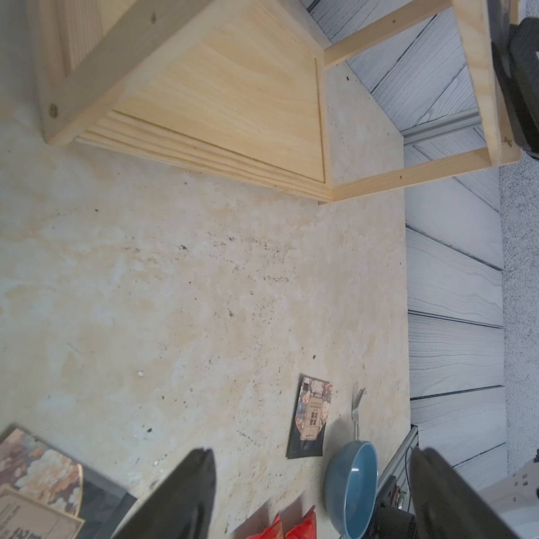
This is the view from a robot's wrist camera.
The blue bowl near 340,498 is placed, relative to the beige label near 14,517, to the right in this shot.
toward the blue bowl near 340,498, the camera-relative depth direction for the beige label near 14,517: farther
